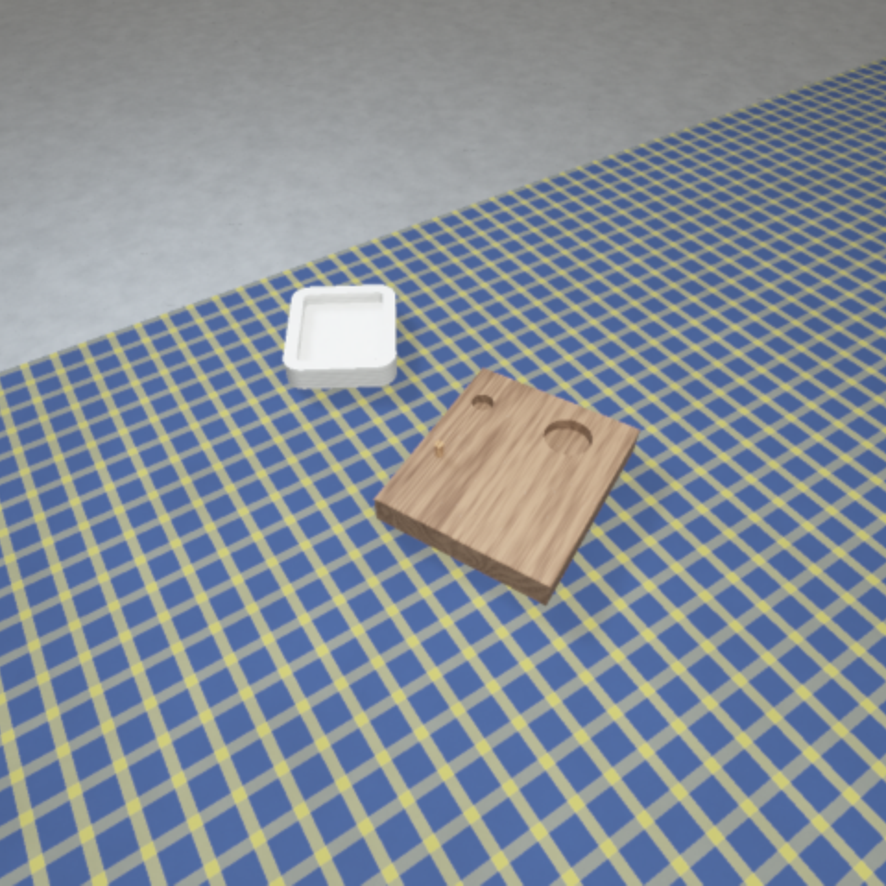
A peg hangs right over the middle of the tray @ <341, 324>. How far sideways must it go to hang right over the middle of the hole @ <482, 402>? 107 mm.
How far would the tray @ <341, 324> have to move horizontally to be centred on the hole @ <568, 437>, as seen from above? 156 mm.
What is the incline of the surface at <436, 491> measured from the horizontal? 0°.
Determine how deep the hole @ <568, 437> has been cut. 7 mm.
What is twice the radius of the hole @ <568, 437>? 25 mm.
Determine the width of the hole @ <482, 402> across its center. 12 mm.
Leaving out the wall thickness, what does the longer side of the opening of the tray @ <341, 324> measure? 63 mm.
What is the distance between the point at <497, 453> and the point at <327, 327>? 149 mm.
